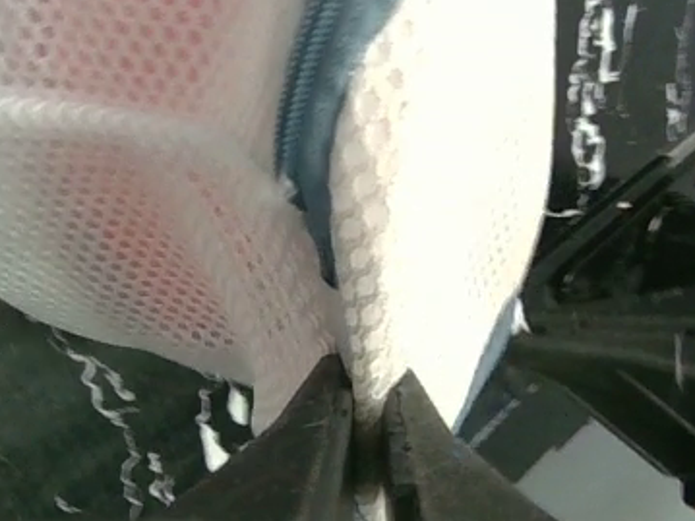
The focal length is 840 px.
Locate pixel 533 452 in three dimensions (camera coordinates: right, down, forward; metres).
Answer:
(0.106, 0.109, 0.472)

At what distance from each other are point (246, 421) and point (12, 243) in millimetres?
147

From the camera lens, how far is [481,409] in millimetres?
426

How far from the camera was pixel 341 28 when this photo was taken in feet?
0.363

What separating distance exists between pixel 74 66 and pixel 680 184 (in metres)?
0.434

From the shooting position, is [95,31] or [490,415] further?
[490,415]

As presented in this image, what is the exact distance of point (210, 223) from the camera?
6.15 inches

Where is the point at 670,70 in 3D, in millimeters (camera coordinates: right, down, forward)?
(190, -111, 485)

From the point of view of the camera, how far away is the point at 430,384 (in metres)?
0.146

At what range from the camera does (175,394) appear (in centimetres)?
29.3

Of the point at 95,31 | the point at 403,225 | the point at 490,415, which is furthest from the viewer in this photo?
the point at 490,415

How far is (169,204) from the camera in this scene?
0.160 meters

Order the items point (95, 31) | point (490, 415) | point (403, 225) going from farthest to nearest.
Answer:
point (490, 415)
point (95, 31)
point (403, 225)

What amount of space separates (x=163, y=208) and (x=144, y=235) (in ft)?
0.036

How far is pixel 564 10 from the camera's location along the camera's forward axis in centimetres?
39.9

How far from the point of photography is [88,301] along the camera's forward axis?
19.5 cm

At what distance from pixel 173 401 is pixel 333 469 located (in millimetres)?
203

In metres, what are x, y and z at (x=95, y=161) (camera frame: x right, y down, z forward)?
(-0.048, -0.019, 0.163)

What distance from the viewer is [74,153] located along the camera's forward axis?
0.537 ft

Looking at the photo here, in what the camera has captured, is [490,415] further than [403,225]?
Yes

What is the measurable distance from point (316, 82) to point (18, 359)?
0.577ft
